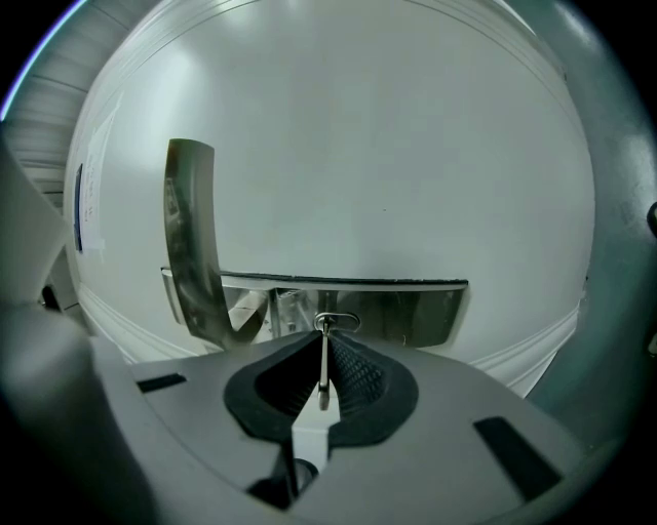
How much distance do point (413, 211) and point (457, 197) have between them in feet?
0.150

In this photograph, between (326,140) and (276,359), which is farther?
(326,140)

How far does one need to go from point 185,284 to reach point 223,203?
7.0 centimetres

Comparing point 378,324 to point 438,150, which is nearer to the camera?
point 438,150

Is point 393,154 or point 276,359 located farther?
point 393,154

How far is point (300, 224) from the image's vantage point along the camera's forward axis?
11.1 cm

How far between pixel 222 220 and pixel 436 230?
0.570 feet

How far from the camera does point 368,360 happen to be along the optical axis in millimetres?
63

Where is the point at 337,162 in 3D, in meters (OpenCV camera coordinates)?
(0.006, -0.069, 0.100)

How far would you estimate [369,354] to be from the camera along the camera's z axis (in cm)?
6.8

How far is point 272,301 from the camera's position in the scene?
129mm

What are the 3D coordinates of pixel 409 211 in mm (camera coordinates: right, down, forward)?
(61, -35, 107)

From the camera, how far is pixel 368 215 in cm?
10.9

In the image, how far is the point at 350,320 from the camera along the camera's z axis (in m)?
0.133

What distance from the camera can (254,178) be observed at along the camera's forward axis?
0.339 feet

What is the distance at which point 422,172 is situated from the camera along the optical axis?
0.099 m

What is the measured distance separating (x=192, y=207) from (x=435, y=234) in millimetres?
169
